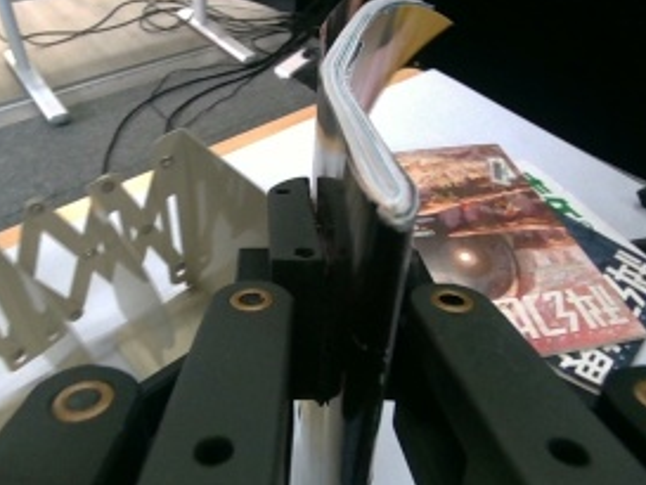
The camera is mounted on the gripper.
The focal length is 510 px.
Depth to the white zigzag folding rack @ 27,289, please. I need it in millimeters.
322
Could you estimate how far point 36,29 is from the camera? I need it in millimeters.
2006
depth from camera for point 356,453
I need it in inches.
3.3
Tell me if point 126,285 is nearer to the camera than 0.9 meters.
Yes
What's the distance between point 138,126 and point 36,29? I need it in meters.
0.838
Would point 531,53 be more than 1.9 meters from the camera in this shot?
No
